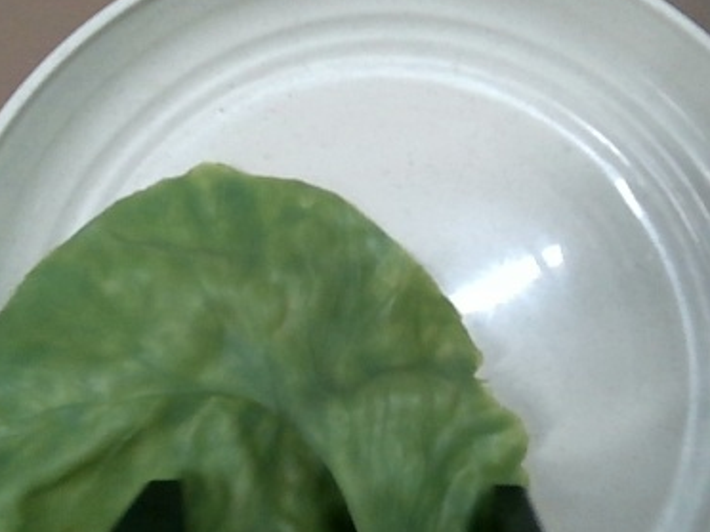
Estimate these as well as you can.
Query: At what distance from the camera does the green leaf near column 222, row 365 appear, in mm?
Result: Roughly 153 millimeters from the viewpoint.
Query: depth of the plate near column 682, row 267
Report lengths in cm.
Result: I'd say 17.1 centimeters.
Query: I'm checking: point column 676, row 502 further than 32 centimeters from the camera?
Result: Nope.
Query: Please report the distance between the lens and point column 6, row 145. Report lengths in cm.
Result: It's 16.0 centimeters away.
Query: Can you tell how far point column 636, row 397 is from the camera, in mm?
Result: The camera is 167 millimeters from point column 636, row 397.
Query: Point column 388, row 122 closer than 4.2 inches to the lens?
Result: Nope.
